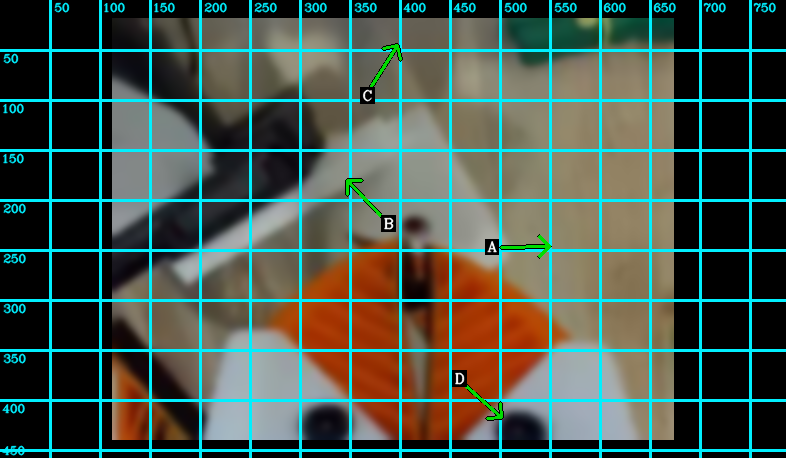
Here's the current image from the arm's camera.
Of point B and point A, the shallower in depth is point B.
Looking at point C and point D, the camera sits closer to point D.
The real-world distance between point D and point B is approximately 8.9 centimetres.
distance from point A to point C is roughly 14.5 centimetres
